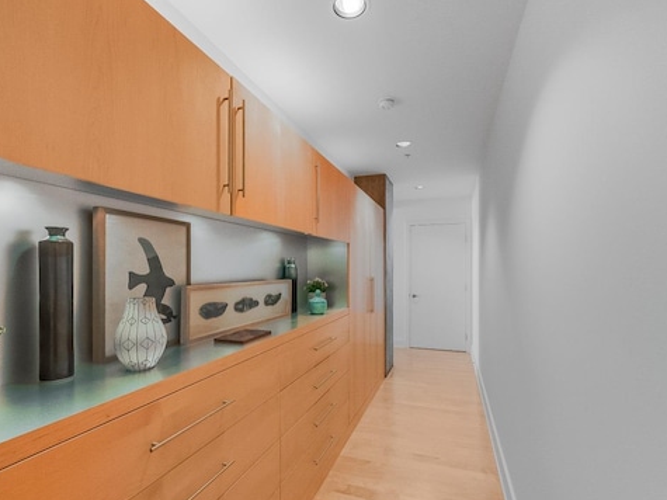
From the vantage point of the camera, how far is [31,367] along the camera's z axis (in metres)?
1.02

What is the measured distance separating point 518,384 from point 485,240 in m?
1.94

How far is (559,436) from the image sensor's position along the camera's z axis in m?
1.12

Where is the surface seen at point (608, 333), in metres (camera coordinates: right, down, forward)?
(0.61, 0.19, 0.79)

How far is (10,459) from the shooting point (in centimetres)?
62

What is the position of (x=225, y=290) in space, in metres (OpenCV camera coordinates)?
(-0.56, 0.21, 1.81)

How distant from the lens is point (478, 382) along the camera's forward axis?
4.16m

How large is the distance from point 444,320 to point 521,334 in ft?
14.4

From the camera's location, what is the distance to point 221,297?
1777 mm

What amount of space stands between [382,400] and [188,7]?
3.49m

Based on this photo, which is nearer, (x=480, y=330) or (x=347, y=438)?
(x=347, y=438)

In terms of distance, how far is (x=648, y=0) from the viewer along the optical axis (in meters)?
0.66

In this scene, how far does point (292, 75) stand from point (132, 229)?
4.74 ft

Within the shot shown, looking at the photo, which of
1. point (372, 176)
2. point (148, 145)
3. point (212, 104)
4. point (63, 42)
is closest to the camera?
point (63, 42)

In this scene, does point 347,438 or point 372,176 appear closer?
point 347,438

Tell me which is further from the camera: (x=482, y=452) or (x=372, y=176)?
(x=372, y=176)

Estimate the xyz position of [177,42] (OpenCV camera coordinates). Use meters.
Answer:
(-0.51, -0.68, 1.20)

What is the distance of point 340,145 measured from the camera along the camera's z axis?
11.5 feet

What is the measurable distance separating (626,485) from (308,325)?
1524 millimetres

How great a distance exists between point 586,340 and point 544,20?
117cm

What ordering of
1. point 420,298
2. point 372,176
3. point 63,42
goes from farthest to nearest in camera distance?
point 420,298 > point 372,176 > point 63,42

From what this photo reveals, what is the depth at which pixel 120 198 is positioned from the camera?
1.33m

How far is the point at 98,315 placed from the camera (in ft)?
3.93
